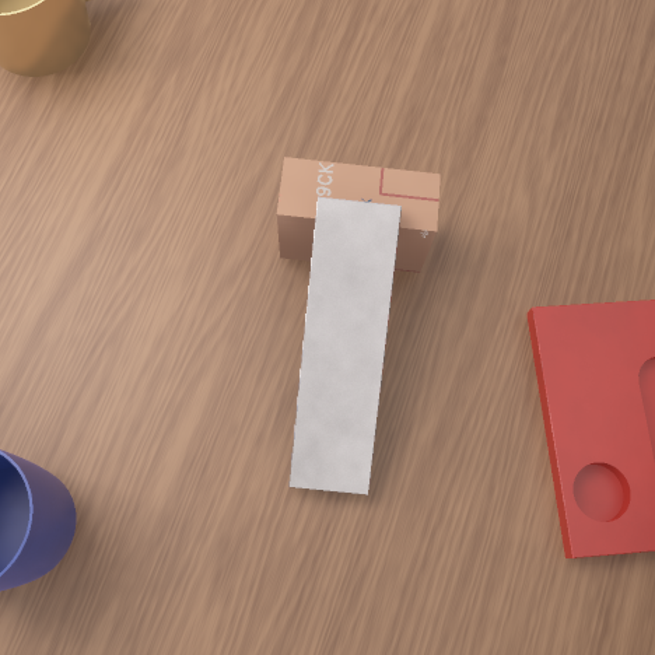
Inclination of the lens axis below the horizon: 73 degrees
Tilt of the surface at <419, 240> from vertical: 0 degrees
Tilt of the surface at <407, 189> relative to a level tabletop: 0 degrees
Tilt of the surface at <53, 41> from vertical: 5 degrees
